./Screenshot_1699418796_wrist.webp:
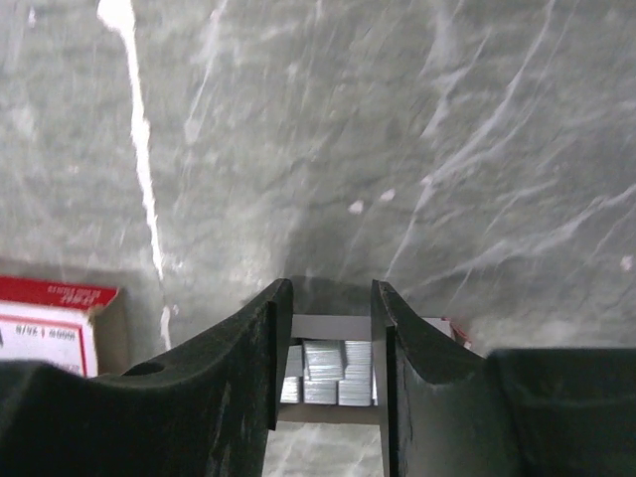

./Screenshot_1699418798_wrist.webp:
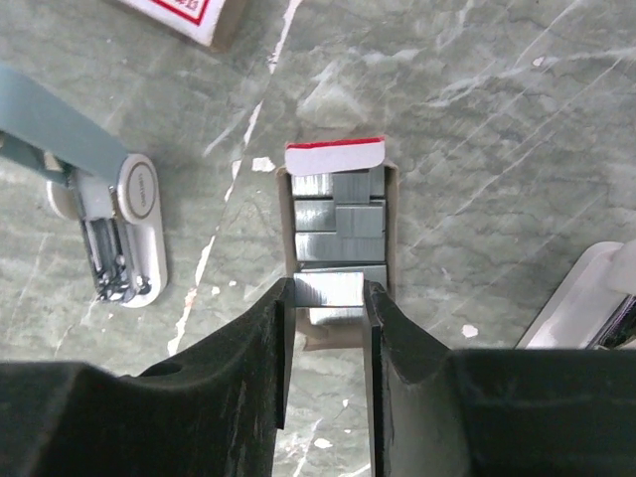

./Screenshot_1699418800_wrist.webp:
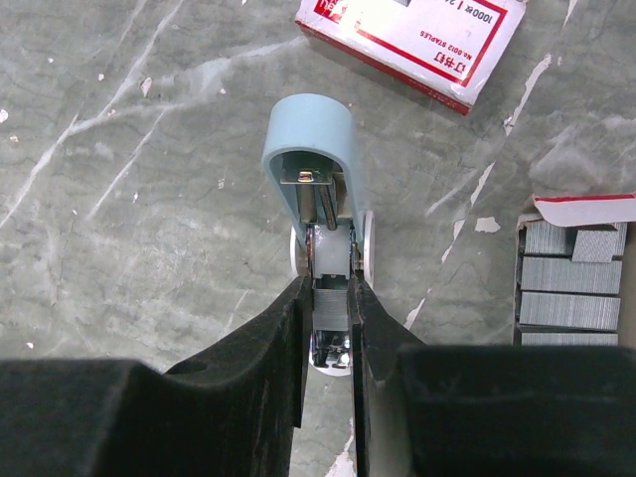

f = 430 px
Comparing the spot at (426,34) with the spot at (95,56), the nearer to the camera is the spot at (426,34).
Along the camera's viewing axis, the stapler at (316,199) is 12.5 centimetres out.
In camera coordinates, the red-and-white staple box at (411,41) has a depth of 14.0 centimetres.
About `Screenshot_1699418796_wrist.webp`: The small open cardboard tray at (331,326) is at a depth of 15.3 centimetres.
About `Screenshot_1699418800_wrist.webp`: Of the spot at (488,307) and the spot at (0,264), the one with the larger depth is the spot at (0,264).
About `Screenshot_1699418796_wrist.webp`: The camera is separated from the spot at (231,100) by 13.3 centimetres.
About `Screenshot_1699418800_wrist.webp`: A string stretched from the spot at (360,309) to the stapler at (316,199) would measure 3.5 centimetres.
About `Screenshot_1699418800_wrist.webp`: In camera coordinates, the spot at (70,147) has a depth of 18.8 centimetres.
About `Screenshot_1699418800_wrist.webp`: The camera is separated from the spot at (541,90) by 14.8 centimetres.
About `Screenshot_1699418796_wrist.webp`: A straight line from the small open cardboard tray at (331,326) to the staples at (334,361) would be 1.2 centimetres long.
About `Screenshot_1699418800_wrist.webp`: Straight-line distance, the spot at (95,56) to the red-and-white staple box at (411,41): 12.7 centimetres.
